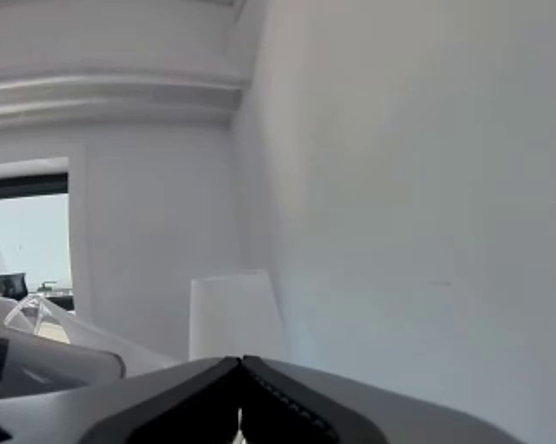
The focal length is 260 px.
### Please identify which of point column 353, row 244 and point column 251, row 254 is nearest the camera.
point column 353, row 244

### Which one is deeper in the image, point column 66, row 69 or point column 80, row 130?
point column 80, row 130

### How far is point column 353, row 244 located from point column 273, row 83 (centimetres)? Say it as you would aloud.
seventy-nine centimetres

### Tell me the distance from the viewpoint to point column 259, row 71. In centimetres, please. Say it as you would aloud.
one hundred twenty centimetres

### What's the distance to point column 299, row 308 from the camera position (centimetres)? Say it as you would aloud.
one hundred two centimetres

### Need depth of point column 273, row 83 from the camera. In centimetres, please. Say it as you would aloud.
one hundred nine centimetres

